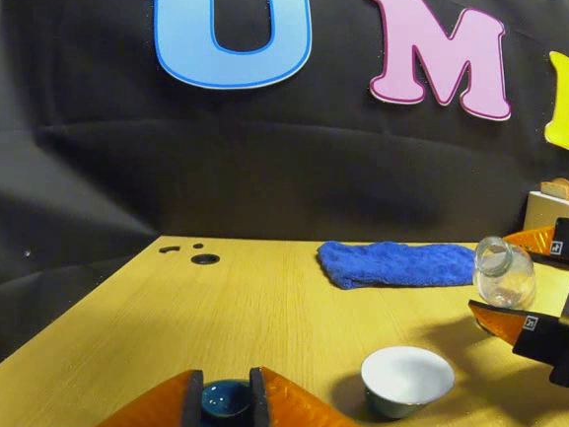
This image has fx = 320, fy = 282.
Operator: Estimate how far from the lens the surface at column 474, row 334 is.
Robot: 33.0 cm
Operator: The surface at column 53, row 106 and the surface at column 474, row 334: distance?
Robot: 86.5 cm
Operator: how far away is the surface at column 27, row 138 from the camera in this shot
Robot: 49.1 cm
